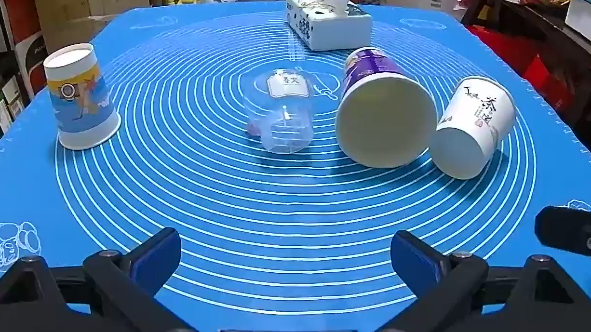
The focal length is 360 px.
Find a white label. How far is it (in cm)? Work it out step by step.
Position in the image: (283, 84)
Opposite edges: (267, 84), (307, 83)
Size in pixels = √((307 − 267)² + (84 − 83)²) = 40 px
True size ≈ 3.3 cm
Depth = focal length × true size ÷ size in pixels = 360 × 3.3 ÷ 40 = 29.7 cm
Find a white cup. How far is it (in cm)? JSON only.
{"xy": [478, 118], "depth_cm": 25.8}
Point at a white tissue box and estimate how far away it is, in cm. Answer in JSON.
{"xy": [323, 29], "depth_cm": 45.2}
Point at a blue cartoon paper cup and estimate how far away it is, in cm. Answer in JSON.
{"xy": [87, 116], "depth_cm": 29.2}
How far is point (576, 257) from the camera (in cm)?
20.7
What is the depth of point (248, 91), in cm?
38.3
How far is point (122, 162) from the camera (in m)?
0.291
